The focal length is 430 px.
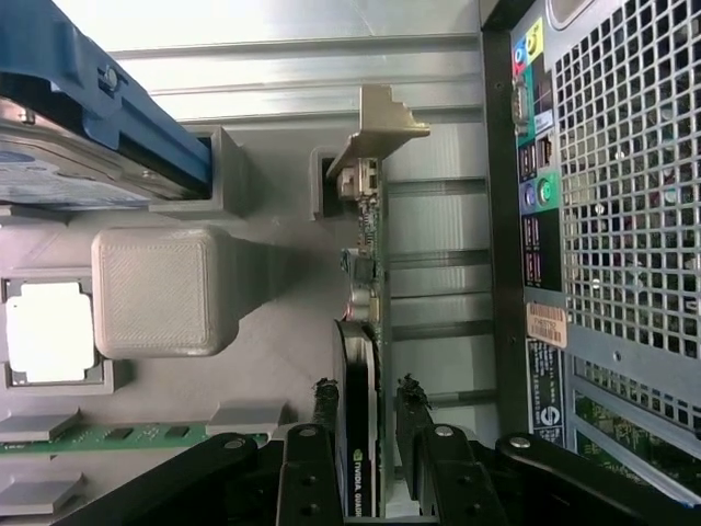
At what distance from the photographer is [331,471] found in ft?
0.28

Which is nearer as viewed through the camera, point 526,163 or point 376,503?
point 376,503

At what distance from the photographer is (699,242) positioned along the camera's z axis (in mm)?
113

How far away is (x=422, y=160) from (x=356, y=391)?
135 millimetres

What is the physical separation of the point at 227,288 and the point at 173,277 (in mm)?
11

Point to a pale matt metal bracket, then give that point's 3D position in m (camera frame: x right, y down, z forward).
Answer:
[378,125], at (0.007, -0.037, 0.111)

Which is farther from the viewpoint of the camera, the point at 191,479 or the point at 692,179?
the point at 692,179

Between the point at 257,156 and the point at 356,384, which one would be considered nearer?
the point at 356,384

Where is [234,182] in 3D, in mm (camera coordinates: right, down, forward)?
(-55, -41, 207)

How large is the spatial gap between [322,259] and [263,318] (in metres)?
0.04

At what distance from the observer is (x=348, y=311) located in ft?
0.56

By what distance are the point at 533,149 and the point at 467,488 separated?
167mm

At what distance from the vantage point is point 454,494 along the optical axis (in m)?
0.08

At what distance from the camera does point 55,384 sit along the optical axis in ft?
0.71

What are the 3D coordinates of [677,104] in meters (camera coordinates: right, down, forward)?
(0.090, -0.045, 0.118)

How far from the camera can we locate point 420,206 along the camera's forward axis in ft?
0.77

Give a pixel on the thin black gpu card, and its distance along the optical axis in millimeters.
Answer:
(360, 439), 157 millimeters

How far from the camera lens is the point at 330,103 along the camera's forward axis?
0.23 meters

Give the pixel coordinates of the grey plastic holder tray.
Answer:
[153, 290]

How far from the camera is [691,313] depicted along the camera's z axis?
0.12m
